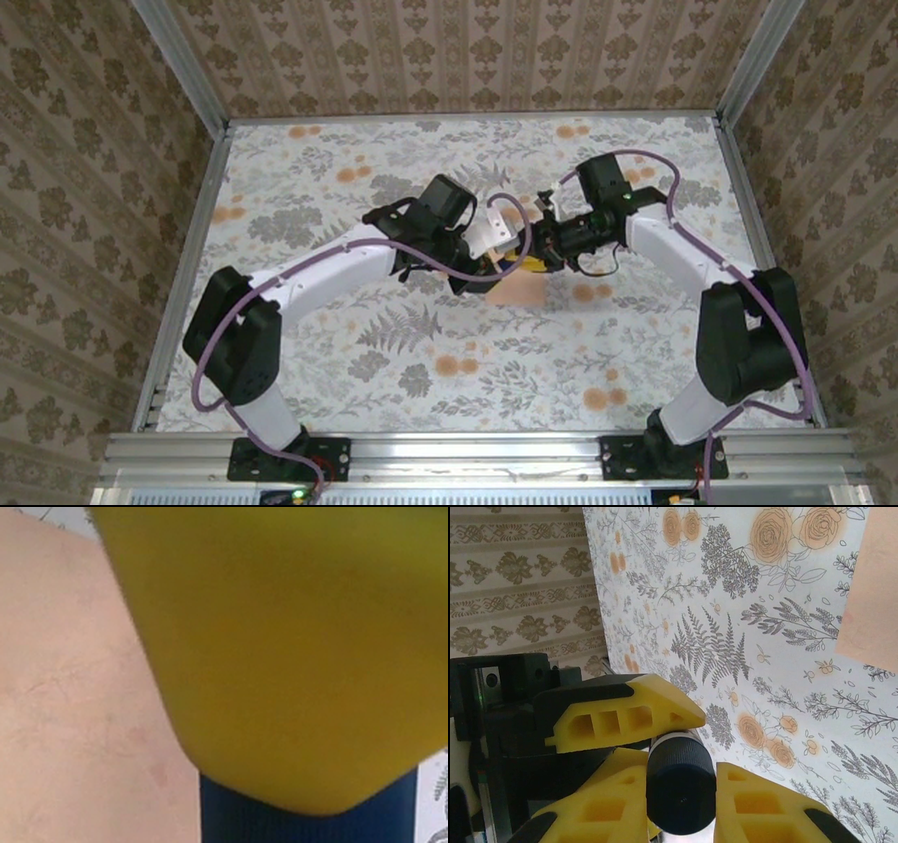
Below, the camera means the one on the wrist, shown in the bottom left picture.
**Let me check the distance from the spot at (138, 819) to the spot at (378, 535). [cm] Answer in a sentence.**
A string stretched from the spot at (138, 819) to the spot at (378, 535) would measure 20 cm.

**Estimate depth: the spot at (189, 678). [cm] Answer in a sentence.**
As far as I can tell, the spot at (189, 678) is 4 cm from the camera.

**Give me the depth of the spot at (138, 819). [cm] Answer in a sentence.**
The spot at (138, 819) is at a depth of 22 cm.

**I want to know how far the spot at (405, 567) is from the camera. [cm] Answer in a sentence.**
As far as I can tell, the spot at (405, 567) is 3 cm from the camera.

